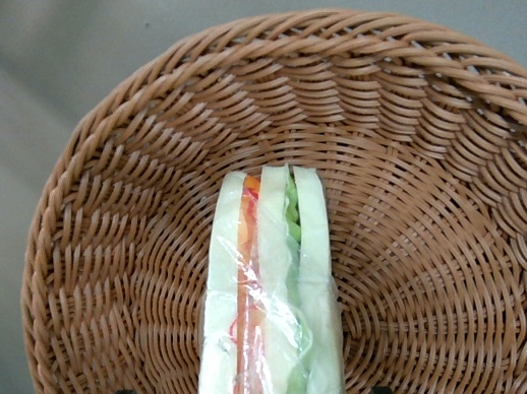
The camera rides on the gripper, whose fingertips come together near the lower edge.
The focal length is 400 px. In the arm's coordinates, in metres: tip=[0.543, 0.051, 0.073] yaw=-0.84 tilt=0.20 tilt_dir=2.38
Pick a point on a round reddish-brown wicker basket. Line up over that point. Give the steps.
Round reddish-brown wicker basket: at (441, 203)
Spot straight below the gripper: (251, 375)
Error right in the picture ≈ 0.083 m
Error up in the picture ≈ 0.068 m
Picture right, in the arm's axes = (cos(yaw), sin(yaw)) = (cos(-0.84), sin(-0.84)) = (0.667, -0.745)
Picture up, in the arm's axes = (-sin(yaw), cos(yaw)) = (0.745, 0.667)
Move = error right × picture right + error up × picture up = 0.083 × (0.667, -0.745) + 0.068 × (0.745, 0.667) = (0.106, -0.016) m
New position = tip + move = (0.543, 0.051) + (0.106, -0.016) = (0.649, 0.035) m
Distance to move = √(0.106² + (-0.016)²) = 0.107 m
Lined up to begin with (within 0.02 m)? 0.107 ≥ 0.02, so no
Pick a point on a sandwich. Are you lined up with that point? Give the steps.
Sandwich: at (268, 345)
Spot straight below the gripper: (251, 375)
Error right in the picture ≈ 0.011 m
Error up in the picture ≈ 0.023 m
Picture right, in the arm's axes = (cos(yaw), sin(yaw)) = (cos(-0.84), sin(-0.84)) = (0.667, -0.745)
Picture up, in the arm's axes = (-sin(yaw), cos(yaw)) = (0.745, 0.667)
Move = error right × picture right + error up × picture up = 0.011 × (0.667, -0.745) + 0.023 × (0.745, 0.667) = (0.024, 0.007) m
New position = tip + move = (0.543, 0.051) + (0.024, 0.007) = (0.567, 0.058) m
Distance to move = √(0.024² + 0.007²) = 0.025 m
Lined up (within 0.02 m)? 0.025 ≥ 0.02, so no
